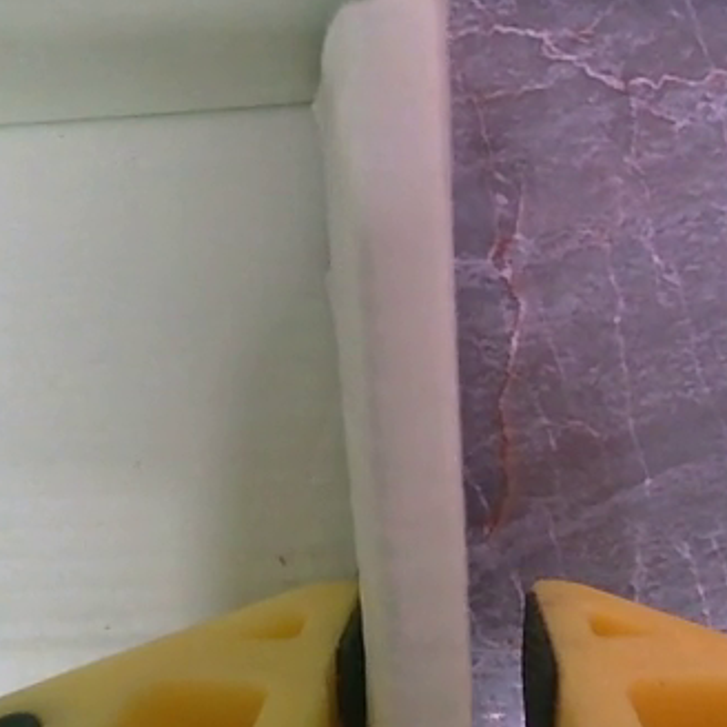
To center the box at (94,322) on the tool axis, the gripper moves 4.2 cm to the left and 2.5 cm up.
Moving straight along its axis, the tool tip reaches the level of the box at (94,322) after 2.1 cm.
